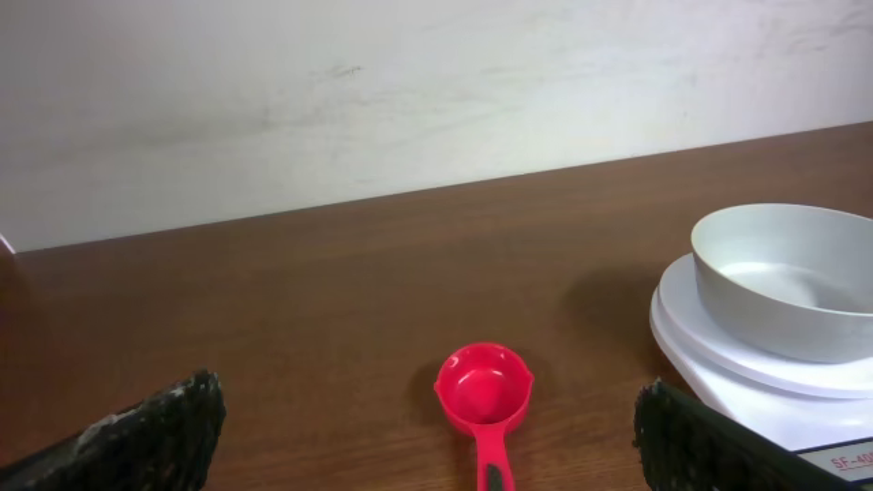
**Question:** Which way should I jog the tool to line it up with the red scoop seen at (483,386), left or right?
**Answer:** Right

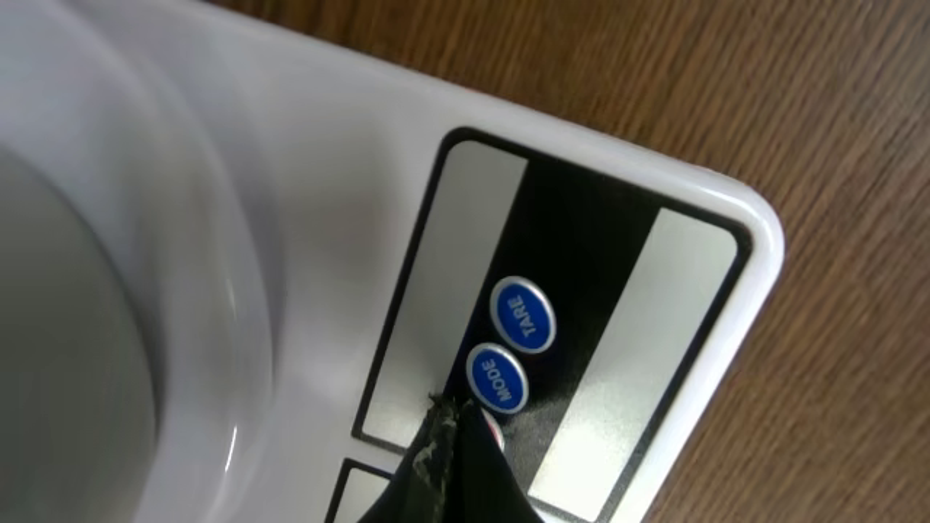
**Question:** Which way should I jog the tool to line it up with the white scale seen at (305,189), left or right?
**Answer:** Left

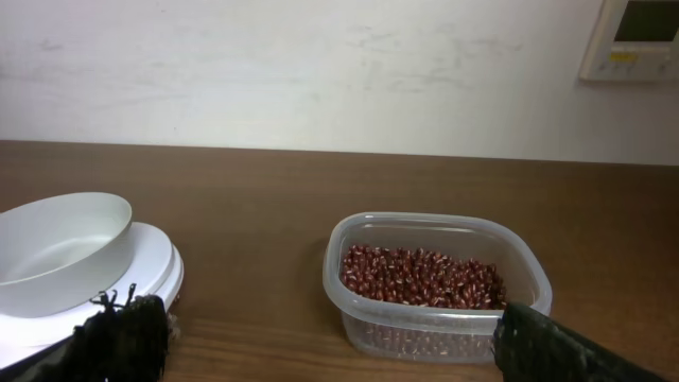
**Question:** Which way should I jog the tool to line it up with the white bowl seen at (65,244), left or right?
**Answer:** Left

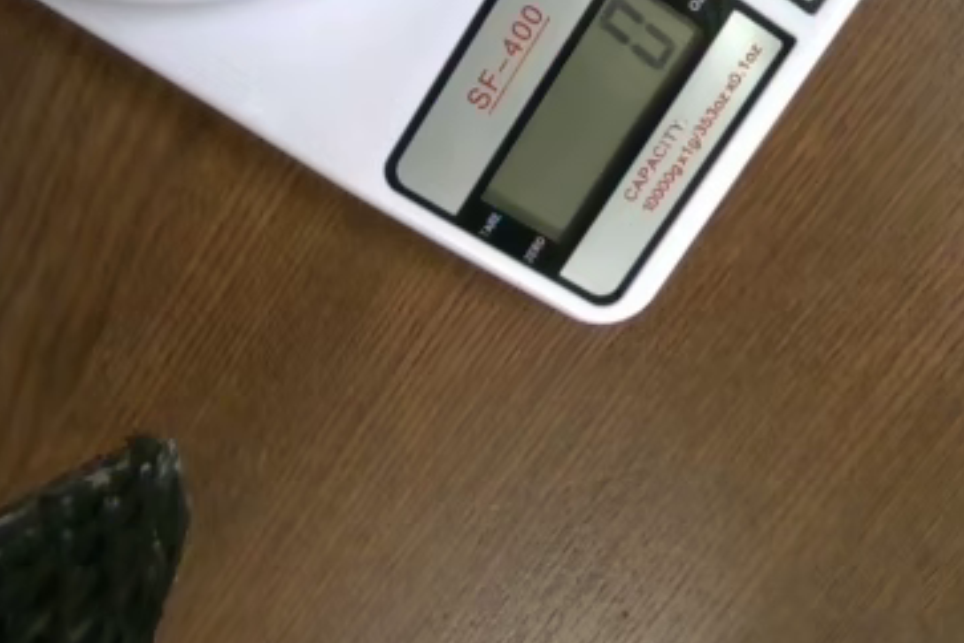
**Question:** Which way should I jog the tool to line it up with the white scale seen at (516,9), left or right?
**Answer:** Left

